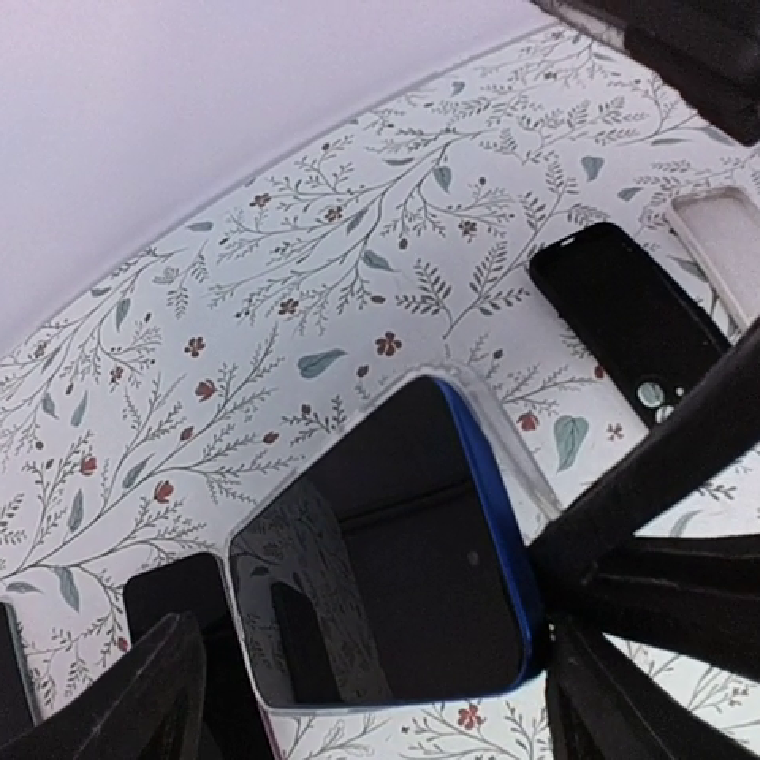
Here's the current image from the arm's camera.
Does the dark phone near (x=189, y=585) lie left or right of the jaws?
left

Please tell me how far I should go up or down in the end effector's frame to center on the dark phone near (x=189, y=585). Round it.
0.14 metres down

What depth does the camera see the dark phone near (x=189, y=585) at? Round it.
0.28 metres

